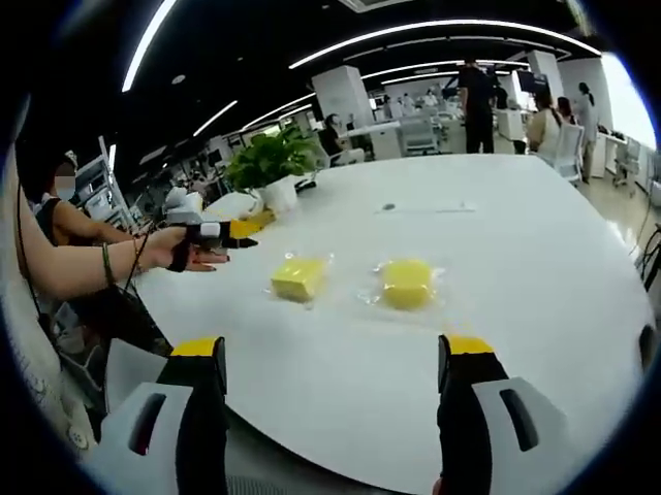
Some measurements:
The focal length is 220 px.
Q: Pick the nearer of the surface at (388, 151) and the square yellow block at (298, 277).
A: The square yellow block at (298, 277), I think.
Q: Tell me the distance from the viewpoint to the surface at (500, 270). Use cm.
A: Close to 29.3 centimeters.
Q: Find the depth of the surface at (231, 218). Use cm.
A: I'd say 107.2 centimeters.
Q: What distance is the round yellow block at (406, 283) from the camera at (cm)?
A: I'd estimate 31.0 centimeters.
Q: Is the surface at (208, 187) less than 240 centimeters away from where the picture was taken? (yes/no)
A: No.
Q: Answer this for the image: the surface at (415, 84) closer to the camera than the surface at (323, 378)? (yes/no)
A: No.
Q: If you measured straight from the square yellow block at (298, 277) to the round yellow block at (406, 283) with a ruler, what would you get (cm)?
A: Best guess: 19.1 centimeters.
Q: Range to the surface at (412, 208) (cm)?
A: Somewhere near 56.4 centimeters.
